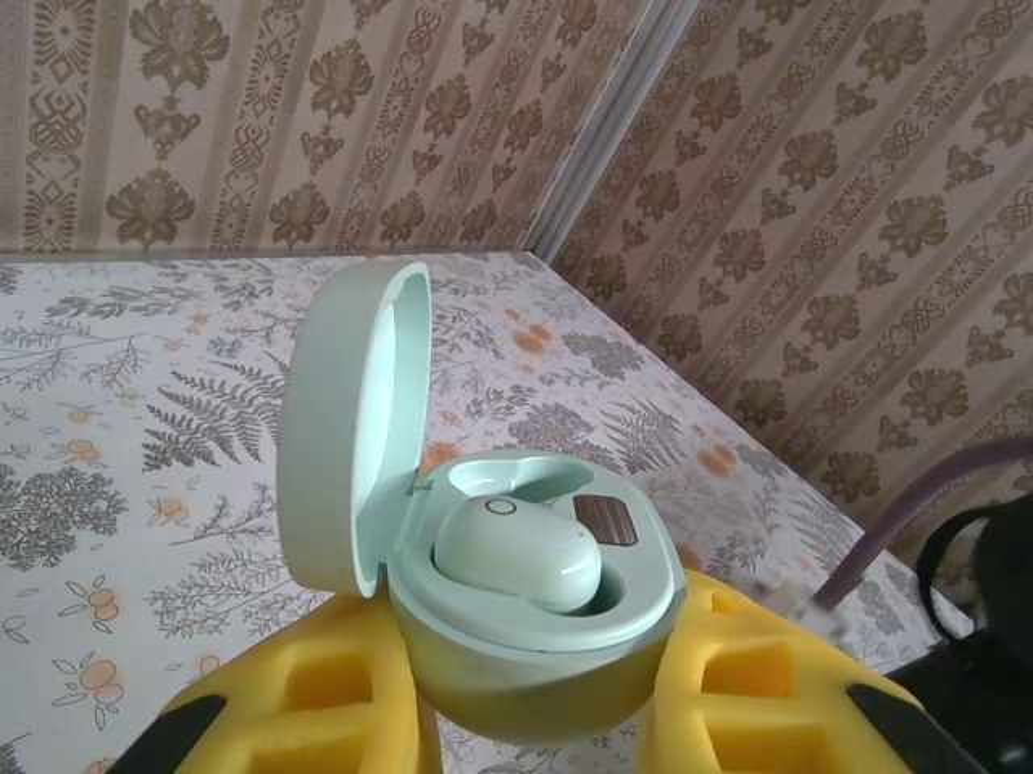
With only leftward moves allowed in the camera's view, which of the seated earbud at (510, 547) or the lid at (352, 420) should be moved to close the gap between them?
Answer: The seated earbud.
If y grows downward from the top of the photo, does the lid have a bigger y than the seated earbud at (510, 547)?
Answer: No.
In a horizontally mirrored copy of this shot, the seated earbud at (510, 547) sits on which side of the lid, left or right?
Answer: Left.
